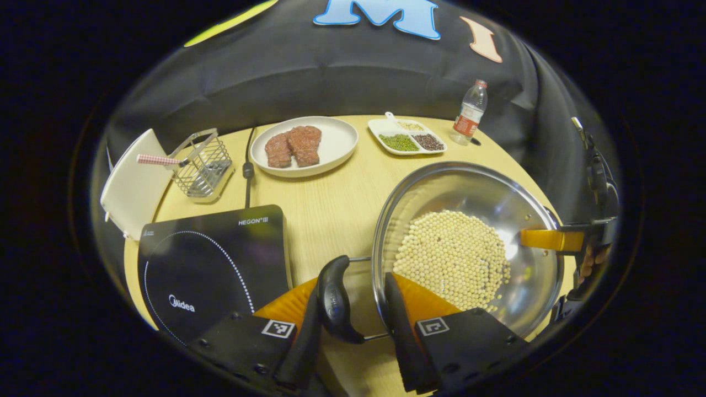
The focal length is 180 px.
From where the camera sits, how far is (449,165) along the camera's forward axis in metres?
0.195

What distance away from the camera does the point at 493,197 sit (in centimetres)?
20.3

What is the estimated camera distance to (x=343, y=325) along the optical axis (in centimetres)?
8.9

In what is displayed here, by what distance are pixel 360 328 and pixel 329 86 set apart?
53.3cm

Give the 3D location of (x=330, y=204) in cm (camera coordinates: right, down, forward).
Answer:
(-3.2, 0.6, 24.9)

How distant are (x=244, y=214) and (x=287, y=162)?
14.8cm

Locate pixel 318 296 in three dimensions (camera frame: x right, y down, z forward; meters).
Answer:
(-0.024, 0.078, 0.107)

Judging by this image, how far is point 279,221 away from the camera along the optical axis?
167 mm

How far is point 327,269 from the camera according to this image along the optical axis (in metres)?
0.128

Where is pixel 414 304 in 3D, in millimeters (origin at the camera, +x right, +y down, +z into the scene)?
(38, 74, 87)

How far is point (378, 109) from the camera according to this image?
44.1 centimetres

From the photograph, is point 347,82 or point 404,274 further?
point 347,82

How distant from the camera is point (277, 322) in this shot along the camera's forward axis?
66 millimetres

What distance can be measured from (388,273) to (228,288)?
147 mm

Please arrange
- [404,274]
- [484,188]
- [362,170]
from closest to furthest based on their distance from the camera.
1. [404,274]
2. [484,188]
3. [362,170]

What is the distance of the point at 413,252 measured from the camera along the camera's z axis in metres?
0.188

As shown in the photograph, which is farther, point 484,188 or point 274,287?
point 484,188

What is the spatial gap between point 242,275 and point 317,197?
0.165 meters

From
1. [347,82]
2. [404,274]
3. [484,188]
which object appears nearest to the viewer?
[404,274]

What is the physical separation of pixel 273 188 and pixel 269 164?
0.169 ft

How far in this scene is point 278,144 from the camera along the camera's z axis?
317 mm

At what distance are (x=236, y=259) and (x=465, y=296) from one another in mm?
255

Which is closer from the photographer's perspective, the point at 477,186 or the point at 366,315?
the point at 366,315
